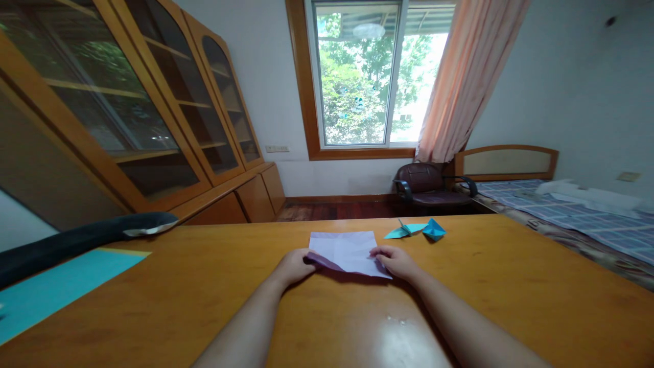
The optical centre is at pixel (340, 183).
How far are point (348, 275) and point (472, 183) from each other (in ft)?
4.88

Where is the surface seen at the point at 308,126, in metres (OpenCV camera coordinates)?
(-0.313, -0.744, 1.568)

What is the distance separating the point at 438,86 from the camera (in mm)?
1336

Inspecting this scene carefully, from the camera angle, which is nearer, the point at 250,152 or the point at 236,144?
the point at 236,144

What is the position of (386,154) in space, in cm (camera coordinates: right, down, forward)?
(50.5, -42.5, 172.7)

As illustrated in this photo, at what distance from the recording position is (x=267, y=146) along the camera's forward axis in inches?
66.26

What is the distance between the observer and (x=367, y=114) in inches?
230.24

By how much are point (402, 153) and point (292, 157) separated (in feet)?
3.98

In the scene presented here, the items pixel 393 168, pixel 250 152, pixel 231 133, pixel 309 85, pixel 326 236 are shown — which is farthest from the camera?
pixel 393 168

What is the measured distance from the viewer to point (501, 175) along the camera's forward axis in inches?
66.09

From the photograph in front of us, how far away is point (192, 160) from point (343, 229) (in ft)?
3.15

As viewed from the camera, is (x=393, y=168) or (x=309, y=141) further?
(x=393, y=168)

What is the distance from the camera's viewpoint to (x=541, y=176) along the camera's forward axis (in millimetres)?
1768

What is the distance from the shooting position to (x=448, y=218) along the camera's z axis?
2.186ft

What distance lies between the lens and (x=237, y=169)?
4.090 ft

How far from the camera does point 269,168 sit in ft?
5.28

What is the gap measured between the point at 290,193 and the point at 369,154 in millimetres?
1127

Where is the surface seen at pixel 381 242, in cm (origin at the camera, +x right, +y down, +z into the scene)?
(13.1, 24.3, 49.9)

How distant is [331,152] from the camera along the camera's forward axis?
5.616 feet

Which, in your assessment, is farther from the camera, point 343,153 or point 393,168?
point 393,168

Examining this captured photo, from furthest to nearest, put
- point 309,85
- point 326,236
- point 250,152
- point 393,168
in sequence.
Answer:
point 393,168
point 250,152
point 309,85
point 326,236

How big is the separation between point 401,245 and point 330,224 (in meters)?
0.25

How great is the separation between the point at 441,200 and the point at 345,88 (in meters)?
5.63
